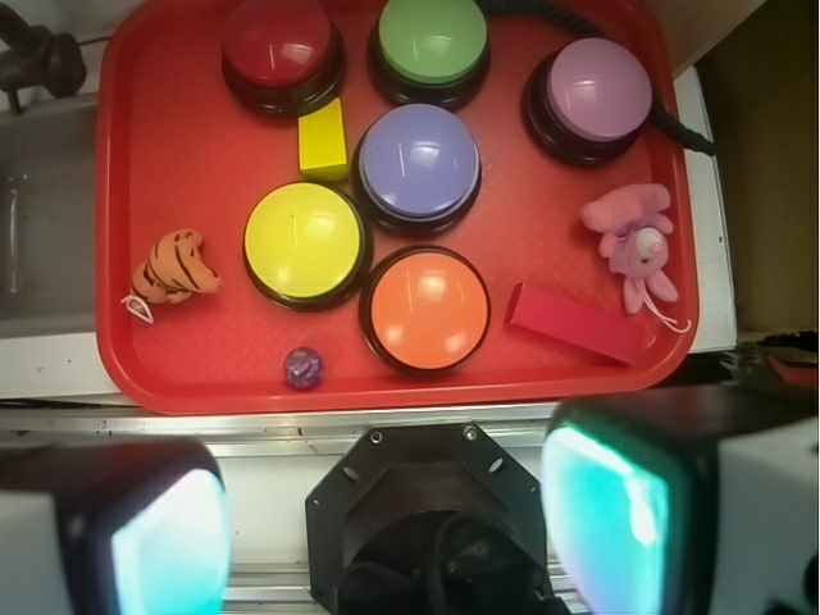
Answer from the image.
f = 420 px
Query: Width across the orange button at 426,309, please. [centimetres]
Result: 8.0
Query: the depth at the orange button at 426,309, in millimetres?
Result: 254
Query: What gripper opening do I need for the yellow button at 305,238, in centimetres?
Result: 7.8
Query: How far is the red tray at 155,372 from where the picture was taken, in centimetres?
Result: 28.3
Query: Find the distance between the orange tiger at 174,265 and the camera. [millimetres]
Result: 246
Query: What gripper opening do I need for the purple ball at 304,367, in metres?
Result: 0.024
